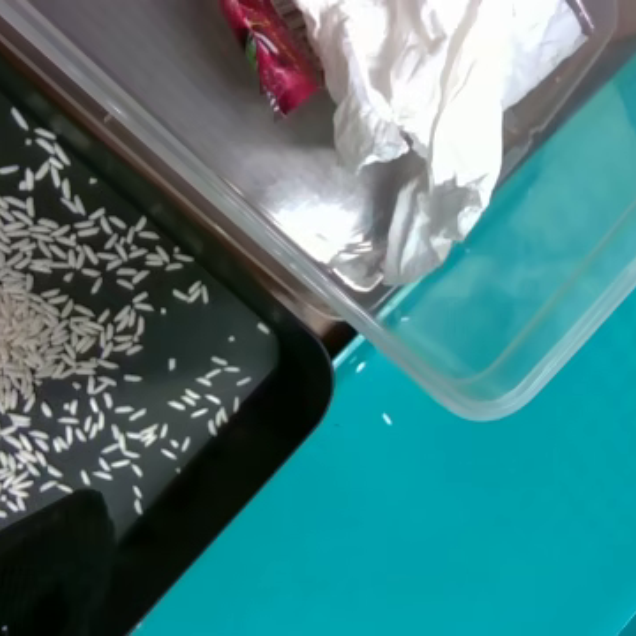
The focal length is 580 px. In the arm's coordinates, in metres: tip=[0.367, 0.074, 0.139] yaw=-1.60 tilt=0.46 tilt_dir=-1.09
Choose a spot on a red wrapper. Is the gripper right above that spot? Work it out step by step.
Red wrapper: pixel (278, 59)
Going straight down, the gripper lands at: (234, 323)
Gap right in the image ≈ 0.007 m
Gap up in the image ≈ 0.088 m
Image right, in the arm's axes = (cos(yaw), sin(yaw)) = (cos(-1.60), sin(-1.60)) = (-0.029, -1.000)
Image up, in the arm's axes = (-sin(yaw), cos(yaw)) = (1.000, -0.029)
Move = gap right * image right + gap up * image up = 0.007 * (-0.029, -1.000) + 0.088 * (1.000, -0.029) = (0.088, -0.010) m
Goal = tip + move = (0.367, 0.074) + (0.088, -0.010) = (0.455, 0.064) m
Distance to move = sqrt(0.088^2 + (-0.010)^2) = 0.089 m
Lined up (within 0.02 m)? 0.089 >= 0.02, so no
